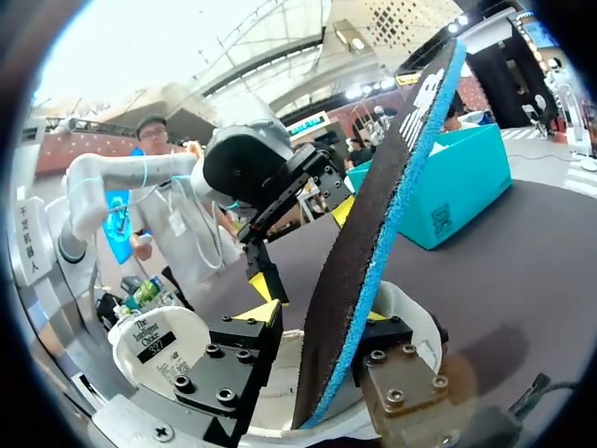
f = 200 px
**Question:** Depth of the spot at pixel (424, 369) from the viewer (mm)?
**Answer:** 52 millimeters

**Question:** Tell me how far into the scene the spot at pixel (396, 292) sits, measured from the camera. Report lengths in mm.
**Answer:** 103 millimeters

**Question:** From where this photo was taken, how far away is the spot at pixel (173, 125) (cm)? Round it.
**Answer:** 418 centimeters

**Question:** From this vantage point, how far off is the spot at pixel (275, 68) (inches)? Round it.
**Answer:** 186 inches

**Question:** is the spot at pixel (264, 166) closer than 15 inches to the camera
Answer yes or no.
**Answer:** Yes

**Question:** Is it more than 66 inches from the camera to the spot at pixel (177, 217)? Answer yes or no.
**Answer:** No

